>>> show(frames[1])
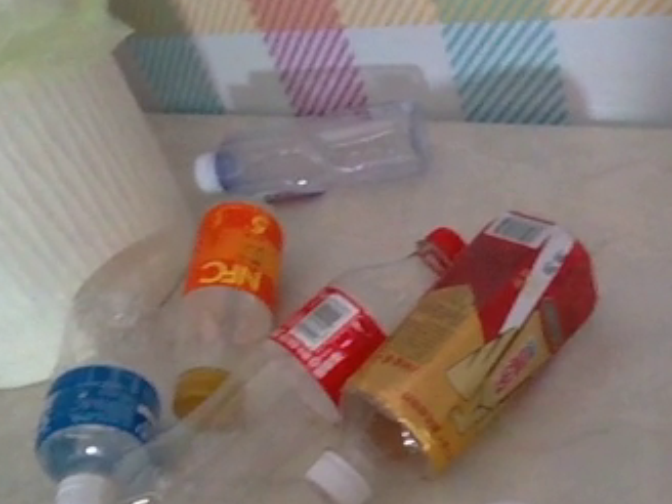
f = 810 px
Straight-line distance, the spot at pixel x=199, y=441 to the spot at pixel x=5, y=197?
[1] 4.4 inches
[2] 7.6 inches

2

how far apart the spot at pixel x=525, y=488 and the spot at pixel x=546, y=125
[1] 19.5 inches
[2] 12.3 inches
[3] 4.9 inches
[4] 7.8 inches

2

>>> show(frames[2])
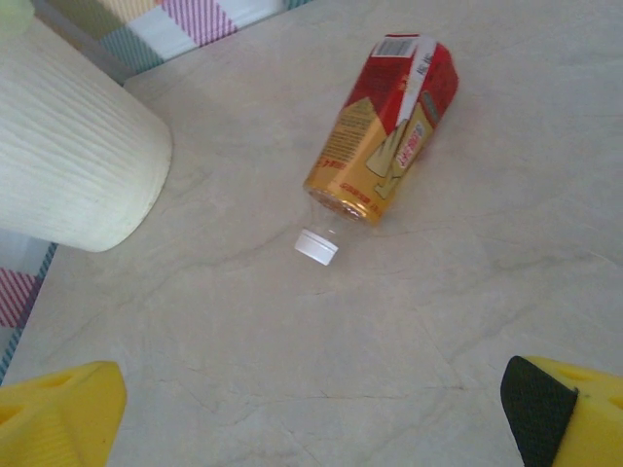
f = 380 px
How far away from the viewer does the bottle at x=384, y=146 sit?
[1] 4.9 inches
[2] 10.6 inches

2

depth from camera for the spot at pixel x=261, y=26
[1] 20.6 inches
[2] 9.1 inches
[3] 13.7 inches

1

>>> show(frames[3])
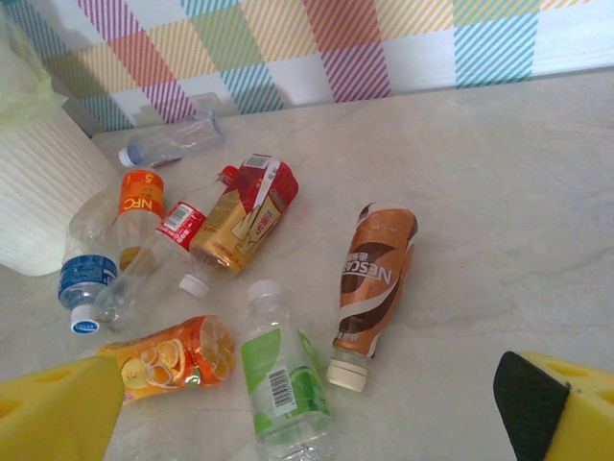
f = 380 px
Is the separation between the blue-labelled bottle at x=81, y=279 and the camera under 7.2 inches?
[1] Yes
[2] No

2

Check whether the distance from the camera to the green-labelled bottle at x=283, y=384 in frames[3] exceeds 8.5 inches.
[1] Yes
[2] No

1

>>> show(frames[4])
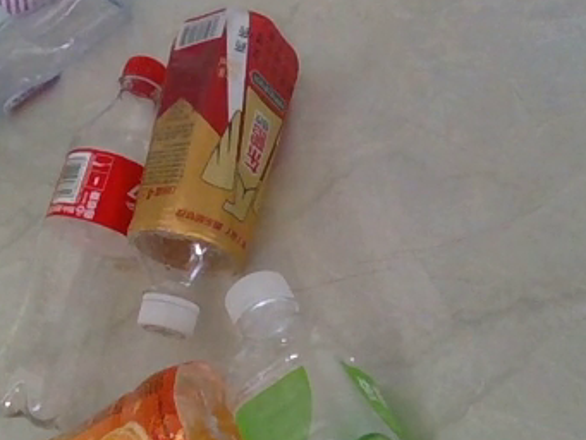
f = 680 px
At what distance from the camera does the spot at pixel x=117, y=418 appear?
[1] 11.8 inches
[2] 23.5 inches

1

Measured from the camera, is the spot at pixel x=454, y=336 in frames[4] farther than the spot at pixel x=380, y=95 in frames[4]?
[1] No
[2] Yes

1

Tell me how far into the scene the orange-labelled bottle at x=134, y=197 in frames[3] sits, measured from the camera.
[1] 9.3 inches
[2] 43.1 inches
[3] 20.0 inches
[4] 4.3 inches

3

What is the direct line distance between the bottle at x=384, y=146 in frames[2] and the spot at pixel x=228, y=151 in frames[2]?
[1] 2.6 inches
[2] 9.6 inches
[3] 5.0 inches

2

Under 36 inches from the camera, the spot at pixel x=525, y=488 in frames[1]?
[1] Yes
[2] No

1

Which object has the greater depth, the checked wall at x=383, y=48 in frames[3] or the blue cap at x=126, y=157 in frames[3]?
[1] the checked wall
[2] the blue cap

2

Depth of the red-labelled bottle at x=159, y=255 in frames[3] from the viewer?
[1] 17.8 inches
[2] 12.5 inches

1

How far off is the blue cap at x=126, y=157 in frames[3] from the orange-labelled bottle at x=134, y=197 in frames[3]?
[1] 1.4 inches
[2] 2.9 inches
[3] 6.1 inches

3

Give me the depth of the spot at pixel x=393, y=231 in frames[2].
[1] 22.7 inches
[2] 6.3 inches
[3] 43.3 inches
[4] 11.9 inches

4

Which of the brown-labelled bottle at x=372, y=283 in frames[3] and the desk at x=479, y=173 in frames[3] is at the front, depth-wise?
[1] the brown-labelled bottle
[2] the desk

1

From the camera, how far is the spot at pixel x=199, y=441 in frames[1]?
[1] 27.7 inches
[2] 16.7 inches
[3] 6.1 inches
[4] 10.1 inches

2

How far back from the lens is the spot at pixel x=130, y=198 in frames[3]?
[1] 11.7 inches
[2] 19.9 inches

2

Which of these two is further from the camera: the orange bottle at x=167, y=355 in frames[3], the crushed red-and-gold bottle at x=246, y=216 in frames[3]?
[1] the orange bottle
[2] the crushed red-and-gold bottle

2

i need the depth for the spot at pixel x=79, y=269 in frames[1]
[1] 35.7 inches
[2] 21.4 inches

2

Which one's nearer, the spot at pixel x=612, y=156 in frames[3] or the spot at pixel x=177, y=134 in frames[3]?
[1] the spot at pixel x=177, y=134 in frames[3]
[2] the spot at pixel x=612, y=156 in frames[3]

2

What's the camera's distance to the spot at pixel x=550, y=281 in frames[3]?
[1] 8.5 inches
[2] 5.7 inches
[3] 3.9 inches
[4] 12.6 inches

4

